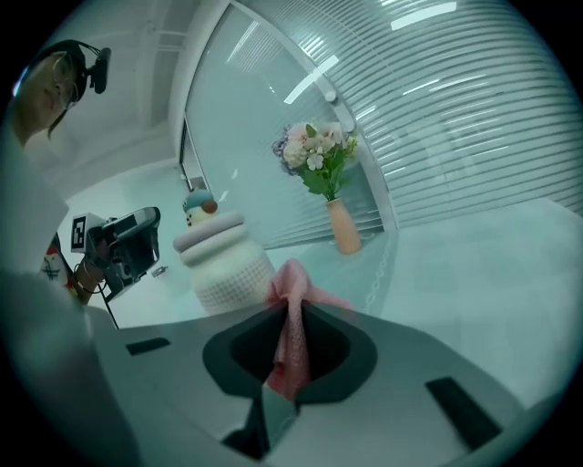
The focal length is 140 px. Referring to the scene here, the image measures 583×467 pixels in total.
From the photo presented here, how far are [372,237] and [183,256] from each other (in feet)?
1.27

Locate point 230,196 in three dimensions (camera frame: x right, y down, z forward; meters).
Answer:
(-0.415, -0.238, 0.840)

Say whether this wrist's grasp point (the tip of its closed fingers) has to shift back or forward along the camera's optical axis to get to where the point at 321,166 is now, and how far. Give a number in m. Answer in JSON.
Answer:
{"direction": "forward", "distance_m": 0.094}

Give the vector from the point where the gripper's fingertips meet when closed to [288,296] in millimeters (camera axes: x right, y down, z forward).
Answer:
(3, -3, -6)

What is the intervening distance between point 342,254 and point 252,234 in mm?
622

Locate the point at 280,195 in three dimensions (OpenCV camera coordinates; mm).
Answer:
(-54, -152, 550)

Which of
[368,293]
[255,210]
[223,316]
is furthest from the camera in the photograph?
[255,210]

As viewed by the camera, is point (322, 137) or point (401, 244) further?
point (401, 244)

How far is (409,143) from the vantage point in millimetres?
217

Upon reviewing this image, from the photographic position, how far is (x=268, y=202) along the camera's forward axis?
61.4cm

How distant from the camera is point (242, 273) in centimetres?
9.5

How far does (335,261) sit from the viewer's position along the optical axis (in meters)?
0.31

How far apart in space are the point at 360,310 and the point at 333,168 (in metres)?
0.24

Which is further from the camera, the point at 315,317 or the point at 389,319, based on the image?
the point at 389,319

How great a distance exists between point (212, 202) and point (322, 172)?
0.19 metres

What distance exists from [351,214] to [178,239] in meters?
0.41

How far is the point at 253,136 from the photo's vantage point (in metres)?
0.51

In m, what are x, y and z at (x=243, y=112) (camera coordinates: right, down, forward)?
(-0.222, -0.538, 0.479)

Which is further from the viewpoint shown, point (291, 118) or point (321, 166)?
point (291, 118)

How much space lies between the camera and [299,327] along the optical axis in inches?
3.55

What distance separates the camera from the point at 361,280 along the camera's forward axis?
20.8 centimetres

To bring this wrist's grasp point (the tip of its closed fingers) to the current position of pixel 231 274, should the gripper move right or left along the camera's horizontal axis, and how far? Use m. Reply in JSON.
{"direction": "left", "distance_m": 0.037}

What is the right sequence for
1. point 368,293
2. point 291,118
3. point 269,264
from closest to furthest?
point 269,264 < point 368,293 < point 291,118

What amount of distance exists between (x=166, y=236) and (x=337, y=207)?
2.06 metres

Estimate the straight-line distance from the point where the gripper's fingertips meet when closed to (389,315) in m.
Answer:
0.13

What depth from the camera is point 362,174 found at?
32.7 cm

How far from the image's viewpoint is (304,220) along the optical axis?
0.52 meters
